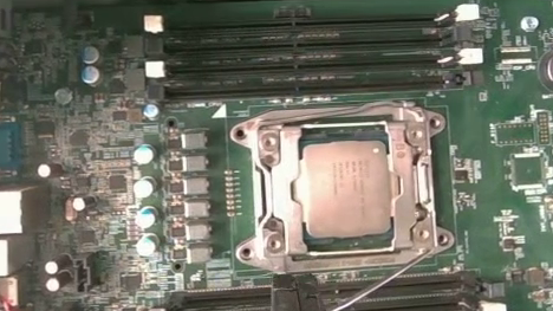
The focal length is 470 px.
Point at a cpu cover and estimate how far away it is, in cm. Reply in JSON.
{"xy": [420, 188], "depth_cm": 21.7}
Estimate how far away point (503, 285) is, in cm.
22.3
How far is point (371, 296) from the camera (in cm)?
21.4
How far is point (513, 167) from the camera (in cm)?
22.7
